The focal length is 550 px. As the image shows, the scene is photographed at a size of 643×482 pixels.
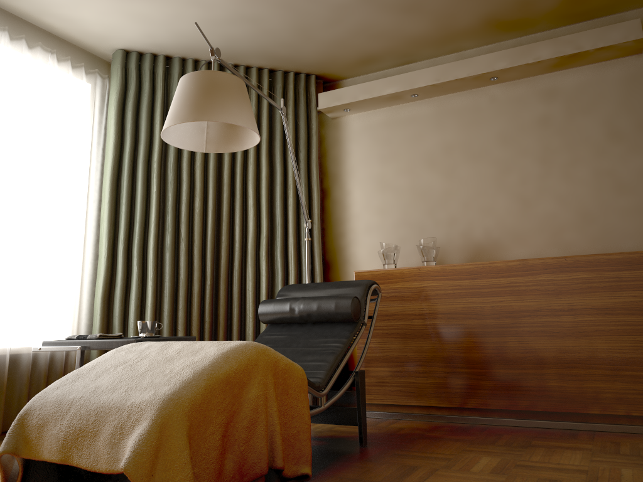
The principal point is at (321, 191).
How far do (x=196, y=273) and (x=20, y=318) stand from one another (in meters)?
1.06

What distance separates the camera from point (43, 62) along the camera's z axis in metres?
3.48

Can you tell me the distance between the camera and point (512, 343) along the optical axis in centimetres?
309

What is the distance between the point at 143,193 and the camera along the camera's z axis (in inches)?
146

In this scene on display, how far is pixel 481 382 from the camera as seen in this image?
10.2 feet

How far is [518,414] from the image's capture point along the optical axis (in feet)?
9.94

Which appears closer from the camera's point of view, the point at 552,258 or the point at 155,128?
the point at 552,258

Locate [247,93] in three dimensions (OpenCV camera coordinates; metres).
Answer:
(-0.35, -0.46, 2.58)

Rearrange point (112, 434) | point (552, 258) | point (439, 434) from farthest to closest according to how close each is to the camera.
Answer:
point (552, 258), point (439, 434), point (112, 434)

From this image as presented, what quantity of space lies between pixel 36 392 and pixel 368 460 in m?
2.00

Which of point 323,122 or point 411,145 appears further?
point 323,122

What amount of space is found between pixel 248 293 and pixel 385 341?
1.03 m

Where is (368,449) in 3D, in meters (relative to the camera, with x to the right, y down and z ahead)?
(0.21, 1.19, 2.54)

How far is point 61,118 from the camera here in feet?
11.7

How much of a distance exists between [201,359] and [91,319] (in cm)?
207

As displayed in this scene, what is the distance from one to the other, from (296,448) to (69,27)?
2973 millimetres

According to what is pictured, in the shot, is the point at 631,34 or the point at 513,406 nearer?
the point at 513,406

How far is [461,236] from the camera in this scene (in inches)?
149

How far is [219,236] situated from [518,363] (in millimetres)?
2089

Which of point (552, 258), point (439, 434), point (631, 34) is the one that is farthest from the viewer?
point (631, 34)

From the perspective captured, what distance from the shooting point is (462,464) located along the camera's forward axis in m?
2.24

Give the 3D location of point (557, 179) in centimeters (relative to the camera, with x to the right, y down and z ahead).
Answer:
(152, -7, 357)

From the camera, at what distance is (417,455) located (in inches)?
94.9
